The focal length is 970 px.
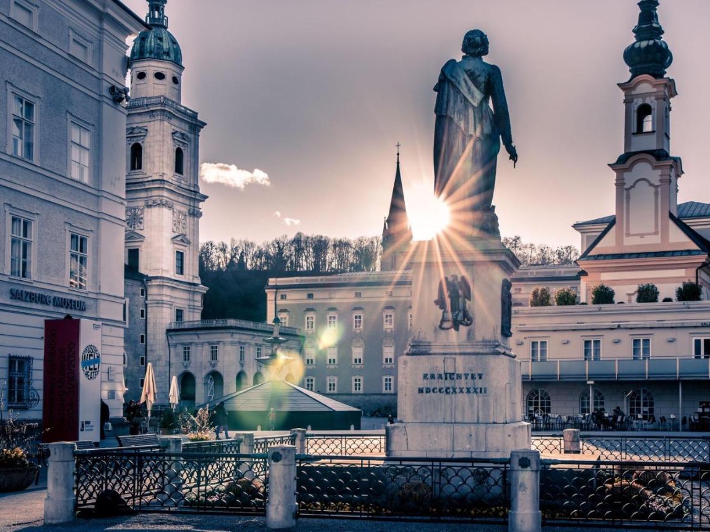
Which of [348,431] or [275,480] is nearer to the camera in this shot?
[275,480]

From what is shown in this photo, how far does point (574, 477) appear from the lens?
1399 centimetres

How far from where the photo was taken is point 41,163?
3294 centimetres

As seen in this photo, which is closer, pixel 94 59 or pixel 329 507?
pixel 329 507

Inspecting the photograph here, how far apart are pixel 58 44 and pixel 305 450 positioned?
18510 millimetres

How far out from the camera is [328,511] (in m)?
14.0

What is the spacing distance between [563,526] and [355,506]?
120 inches

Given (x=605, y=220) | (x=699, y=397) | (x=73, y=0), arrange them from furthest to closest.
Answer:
(x=605, y=220) > (x=699, y=397) > (x=73, y=0)

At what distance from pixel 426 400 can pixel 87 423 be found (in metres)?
14.4

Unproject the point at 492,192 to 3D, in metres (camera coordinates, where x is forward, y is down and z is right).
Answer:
(16.83, -1.29, 2.40)

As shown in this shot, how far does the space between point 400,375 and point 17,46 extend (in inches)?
857

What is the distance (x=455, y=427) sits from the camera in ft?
50.4

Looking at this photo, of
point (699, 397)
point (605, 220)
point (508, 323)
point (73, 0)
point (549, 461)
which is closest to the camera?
point (549, 461)

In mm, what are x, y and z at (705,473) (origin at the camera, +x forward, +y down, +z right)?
(13609, 2943, 4966)

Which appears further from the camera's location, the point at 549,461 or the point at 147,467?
the point at 147,467

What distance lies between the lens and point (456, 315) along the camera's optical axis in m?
15.7

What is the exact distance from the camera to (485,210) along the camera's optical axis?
54.7 feet

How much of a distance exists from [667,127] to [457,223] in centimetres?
5584

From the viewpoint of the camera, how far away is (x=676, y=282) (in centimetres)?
6245

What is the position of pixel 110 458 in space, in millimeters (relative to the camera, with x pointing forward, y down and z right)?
(14790, 2944, -3732)

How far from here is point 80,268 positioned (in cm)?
3581

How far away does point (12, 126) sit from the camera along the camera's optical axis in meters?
31.7

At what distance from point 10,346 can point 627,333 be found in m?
34.8
